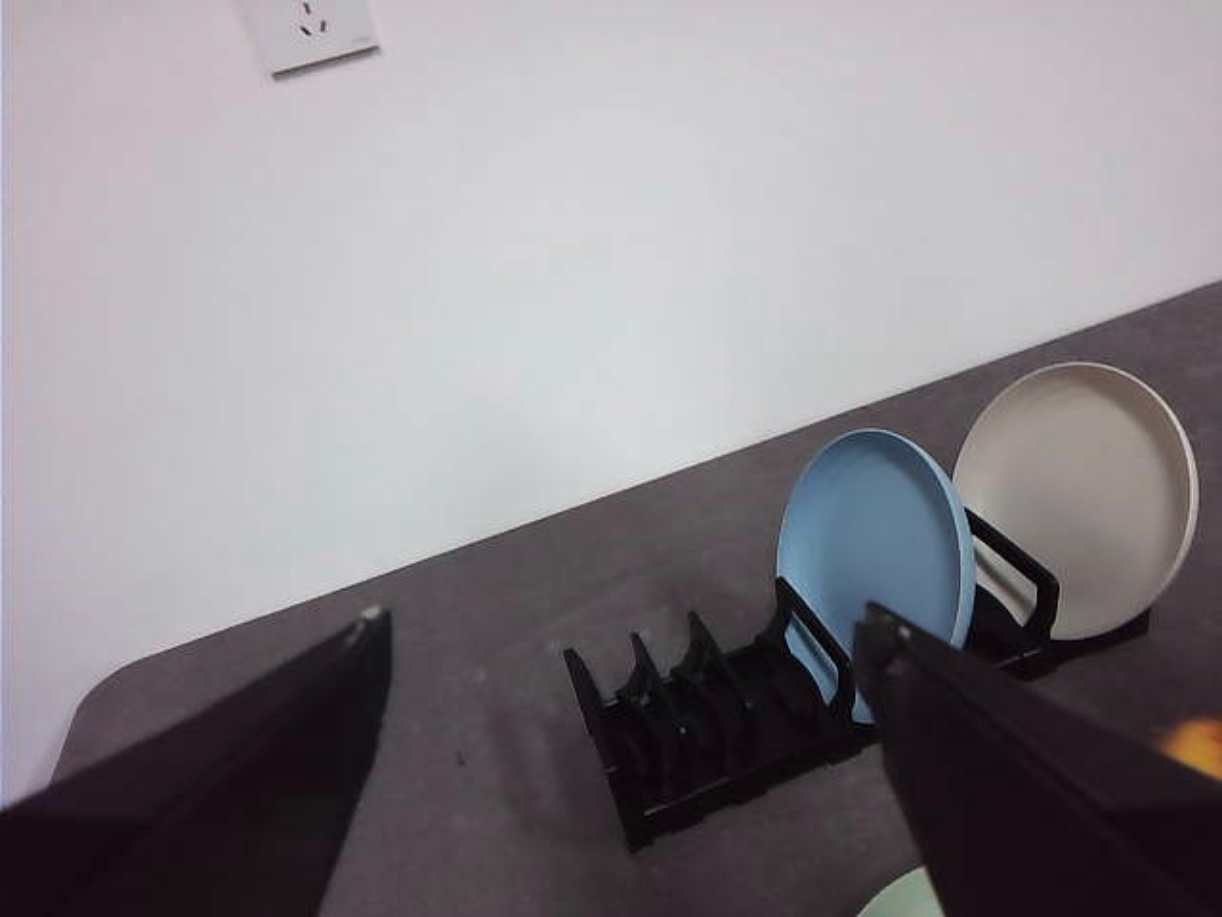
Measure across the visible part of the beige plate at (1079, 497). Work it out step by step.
Physical size ≈ 18.3 cm
Edges: (1018, 381), (1159, 595)
Size in pixels = sqrt((1159 - 1018)^2 + (595 - 381)^2) = 256 px
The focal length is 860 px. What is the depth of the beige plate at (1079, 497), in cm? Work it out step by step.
Depth = focal length * physical size / size in pixels = 860 * 18.3 / 256 = 61.5 cm
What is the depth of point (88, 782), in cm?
8.3
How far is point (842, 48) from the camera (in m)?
0.786
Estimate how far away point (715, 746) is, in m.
0.606
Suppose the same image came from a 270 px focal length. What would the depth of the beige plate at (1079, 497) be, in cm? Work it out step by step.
Depth = focal length * physical size / size in pixels = 270 * 18.3 / 256 = 19.3 cm
